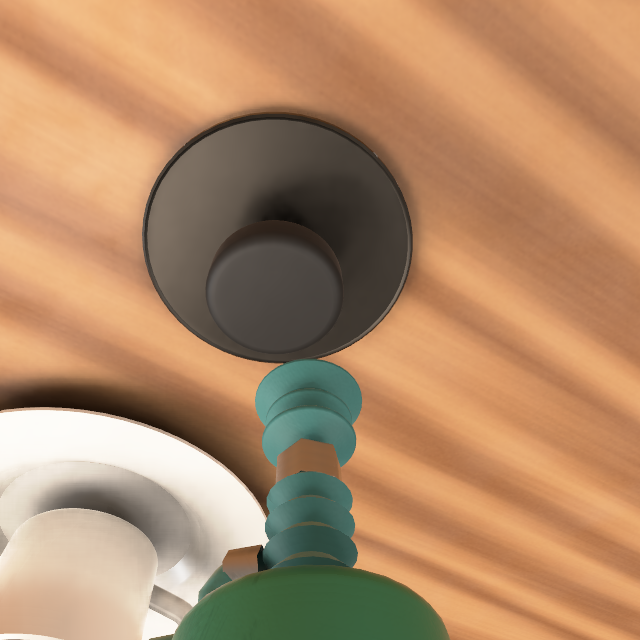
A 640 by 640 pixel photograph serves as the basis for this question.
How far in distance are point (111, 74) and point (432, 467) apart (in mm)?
237

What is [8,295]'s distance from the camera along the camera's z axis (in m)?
0.226

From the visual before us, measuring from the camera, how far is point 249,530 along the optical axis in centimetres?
28.5

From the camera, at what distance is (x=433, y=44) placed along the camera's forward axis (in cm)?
18.0

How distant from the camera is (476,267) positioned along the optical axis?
0.225 meters

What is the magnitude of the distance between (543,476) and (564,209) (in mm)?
157

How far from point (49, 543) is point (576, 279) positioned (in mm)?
267

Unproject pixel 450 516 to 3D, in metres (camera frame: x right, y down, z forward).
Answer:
(0.076, 0.115, 0.309)

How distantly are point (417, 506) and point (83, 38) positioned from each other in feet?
0.899

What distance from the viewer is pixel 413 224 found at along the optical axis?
0.702 feet

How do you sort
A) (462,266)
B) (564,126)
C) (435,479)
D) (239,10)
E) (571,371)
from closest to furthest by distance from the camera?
(239,10), (564,126), (462,266), (571,371), (435,479)

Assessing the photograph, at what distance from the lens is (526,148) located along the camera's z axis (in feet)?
0.654

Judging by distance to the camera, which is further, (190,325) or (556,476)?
(556,476)

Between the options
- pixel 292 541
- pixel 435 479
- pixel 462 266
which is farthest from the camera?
pixel 435 479

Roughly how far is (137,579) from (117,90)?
22.0cm

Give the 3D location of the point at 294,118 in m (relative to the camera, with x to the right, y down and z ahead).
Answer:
(-0.009, -0.071, 0.185)

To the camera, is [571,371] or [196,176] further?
[571,371]

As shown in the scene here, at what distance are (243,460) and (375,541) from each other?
10.3 cm

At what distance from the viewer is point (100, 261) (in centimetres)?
21.9

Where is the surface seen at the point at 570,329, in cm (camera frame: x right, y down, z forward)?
(11.5, 0.4, 24.3)

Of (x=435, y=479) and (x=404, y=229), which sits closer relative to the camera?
(x=404, y=229)

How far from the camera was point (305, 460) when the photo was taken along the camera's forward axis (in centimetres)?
9.9

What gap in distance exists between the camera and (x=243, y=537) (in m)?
0.288
